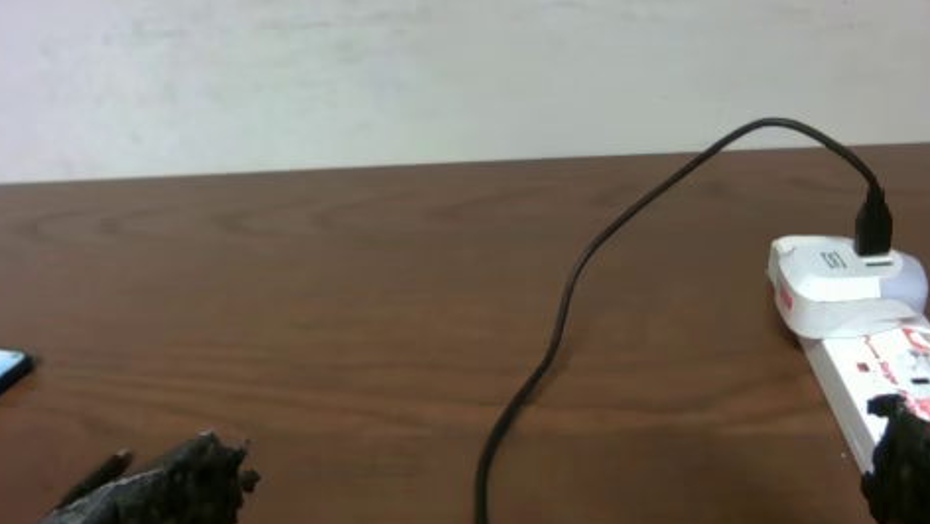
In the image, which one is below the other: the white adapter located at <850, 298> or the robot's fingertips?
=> the robot's fingertips
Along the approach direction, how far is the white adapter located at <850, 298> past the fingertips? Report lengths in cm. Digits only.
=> 21.2
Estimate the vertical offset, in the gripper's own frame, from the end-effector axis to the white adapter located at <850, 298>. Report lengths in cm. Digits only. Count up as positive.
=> -8.2
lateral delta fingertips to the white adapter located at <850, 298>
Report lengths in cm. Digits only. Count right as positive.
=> +15.6
